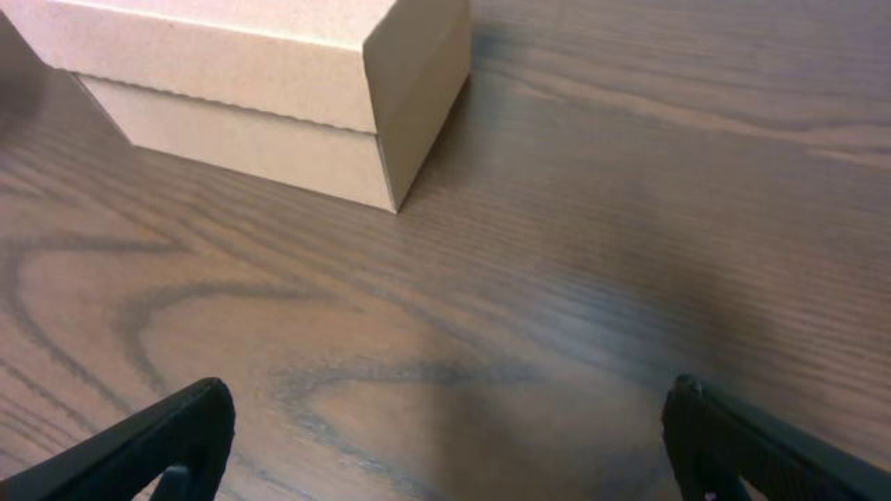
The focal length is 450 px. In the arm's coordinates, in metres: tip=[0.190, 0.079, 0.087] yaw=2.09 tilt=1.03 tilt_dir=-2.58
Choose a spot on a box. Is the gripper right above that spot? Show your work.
Box: at (295, 92)
Where the gripper would land: (459, 481)
Gap right in the picture ≈ -0.063 m
Gap up in the picture ≈ 0.136 m
Picture right, in the arm's axes = (cos(yaw), sin(yaw)) = (cos(2.09), sin(2.09)) = (-0.496, 0.868)
Picture up, in the arm's axes = (-sin(yaw), cos(yaw)) = (-0.868, -0.496)
Move = gap right * picture right + gap up * picture up = -0.063 * (-0.496, 0.868) + 0.136 * (-0.868, -0.496) = (-0.087, -0.122) m
Target = tip + move = (0.190, 0.079) + (-0.087, -0.122) = (0.103, -0.043) m
Length of the move = sqrt((-0.087)^2 + (-0.122)^2) = 0.150 m
Lined up (within 0.02 m)? 0.150 >= 0.02, so no
